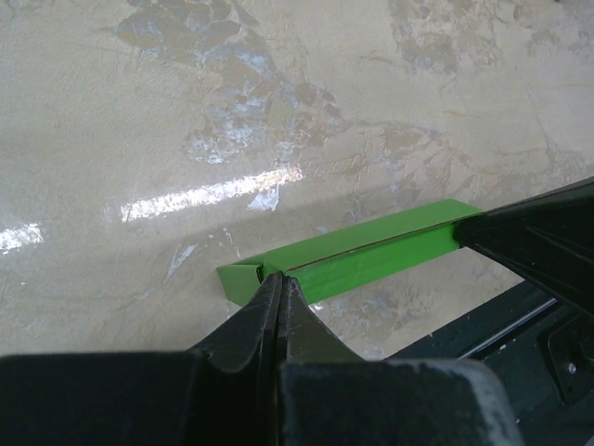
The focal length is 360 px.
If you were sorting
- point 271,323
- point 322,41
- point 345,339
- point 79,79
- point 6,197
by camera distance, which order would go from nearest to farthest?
point 271,323, point 6,197, point 79,79, point 345,339, point 322,41

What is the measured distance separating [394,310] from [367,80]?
190mm

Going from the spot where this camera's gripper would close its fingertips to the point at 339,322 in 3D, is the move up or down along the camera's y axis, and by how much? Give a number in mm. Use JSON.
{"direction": "down", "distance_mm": 46}

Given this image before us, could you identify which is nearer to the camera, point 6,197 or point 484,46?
point 6,197

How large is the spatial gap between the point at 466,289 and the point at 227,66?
0.268m

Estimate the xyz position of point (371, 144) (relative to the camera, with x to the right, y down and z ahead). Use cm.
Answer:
(5.6, -6.7, 29.6)

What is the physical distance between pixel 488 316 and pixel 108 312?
307mm

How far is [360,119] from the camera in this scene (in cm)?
29.4

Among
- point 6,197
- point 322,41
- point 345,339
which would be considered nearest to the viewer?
point 6,197

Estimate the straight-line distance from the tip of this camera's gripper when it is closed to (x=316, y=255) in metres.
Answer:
0.024

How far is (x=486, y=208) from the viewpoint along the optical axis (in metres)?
0.342

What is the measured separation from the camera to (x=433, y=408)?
0.031m

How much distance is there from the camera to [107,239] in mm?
209

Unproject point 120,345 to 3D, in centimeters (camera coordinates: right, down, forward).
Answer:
(-10.5, 6.8, 20.5)

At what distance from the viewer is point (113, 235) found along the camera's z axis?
211 mm

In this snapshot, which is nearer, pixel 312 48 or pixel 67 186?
pixel 67 186

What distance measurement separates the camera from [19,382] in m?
0.032

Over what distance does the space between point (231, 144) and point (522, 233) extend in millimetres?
183

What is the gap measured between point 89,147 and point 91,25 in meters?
0.077

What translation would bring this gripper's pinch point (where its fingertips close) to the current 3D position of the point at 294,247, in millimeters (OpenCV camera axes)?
(4, -14, 30)

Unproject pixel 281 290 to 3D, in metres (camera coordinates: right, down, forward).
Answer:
(-0.007, 0.022, 0.126)

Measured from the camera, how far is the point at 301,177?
266 millimetres

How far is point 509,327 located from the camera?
335 millimetres

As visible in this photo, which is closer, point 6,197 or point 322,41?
point 6,197

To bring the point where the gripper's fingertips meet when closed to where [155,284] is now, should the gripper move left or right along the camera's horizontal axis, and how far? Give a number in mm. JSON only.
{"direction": "left", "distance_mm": 81}

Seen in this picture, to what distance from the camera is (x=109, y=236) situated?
0.210 meters

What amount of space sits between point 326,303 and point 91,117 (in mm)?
193
